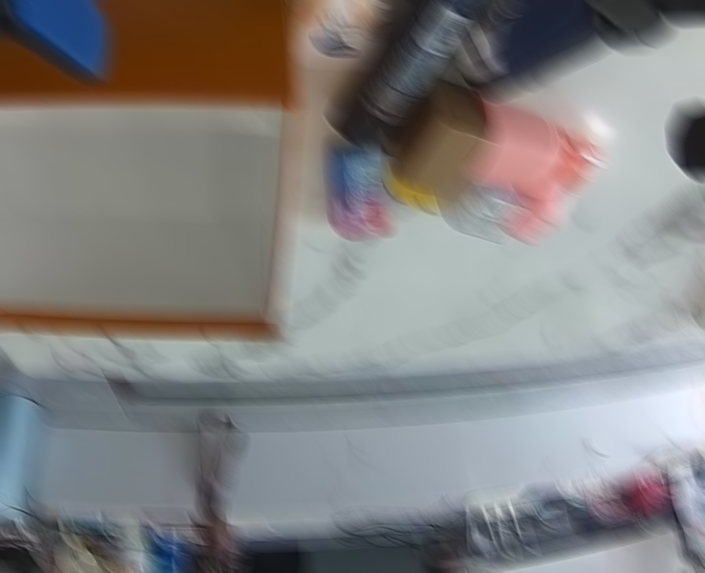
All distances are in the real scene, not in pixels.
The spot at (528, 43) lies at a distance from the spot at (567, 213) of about 476 mm.
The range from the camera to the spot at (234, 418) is 1838 mm.
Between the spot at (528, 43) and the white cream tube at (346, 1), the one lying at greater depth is the white cream tube at (346, 1).
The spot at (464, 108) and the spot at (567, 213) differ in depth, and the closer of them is the spot at (464, 108).
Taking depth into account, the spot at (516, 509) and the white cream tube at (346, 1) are 1958 mm apart.
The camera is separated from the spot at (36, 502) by 1635 mm.
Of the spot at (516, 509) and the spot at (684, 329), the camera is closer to the spot at (684, 329).
